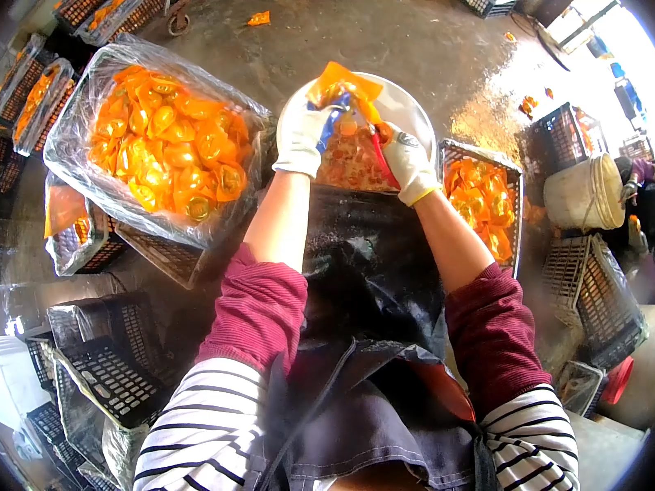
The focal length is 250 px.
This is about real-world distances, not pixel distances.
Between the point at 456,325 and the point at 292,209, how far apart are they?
24.2 centimetres

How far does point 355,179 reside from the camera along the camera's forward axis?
2.157 feet

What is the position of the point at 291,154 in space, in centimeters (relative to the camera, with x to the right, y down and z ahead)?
(-4.6, -11.7, 30.9)

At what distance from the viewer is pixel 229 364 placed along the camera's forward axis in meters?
0.183

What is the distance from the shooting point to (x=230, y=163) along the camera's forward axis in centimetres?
47.0

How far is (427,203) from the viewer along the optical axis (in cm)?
31.9

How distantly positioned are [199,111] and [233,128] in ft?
0.302

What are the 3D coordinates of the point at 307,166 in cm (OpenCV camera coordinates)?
(-2.6, -10.5, 32.3)

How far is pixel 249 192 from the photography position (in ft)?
1.578

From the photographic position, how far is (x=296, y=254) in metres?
0.311

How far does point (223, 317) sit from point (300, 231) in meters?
0.147

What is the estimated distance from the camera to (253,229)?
29.0 cm

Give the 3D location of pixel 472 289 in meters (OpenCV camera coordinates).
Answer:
(0.164, 0.050, 0.248)

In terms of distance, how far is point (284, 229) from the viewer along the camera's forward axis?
0.298 m

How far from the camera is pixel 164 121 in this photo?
16.00 inches

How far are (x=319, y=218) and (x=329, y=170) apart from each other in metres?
0.350
